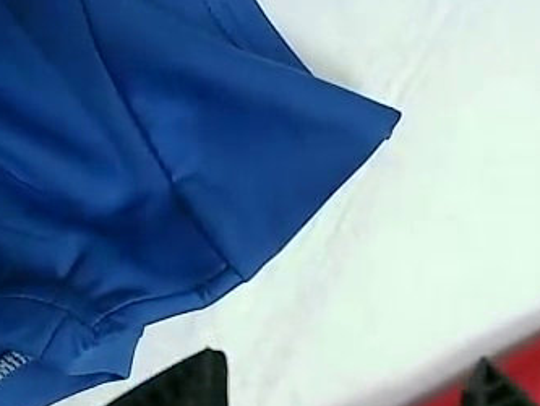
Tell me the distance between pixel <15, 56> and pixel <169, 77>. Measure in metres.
0.050
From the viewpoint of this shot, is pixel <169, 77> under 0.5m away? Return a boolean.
true
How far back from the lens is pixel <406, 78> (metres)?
0.279
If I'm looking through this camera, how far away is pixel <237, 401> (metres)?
0.265
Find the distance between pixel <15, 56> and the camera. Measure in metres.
0.244
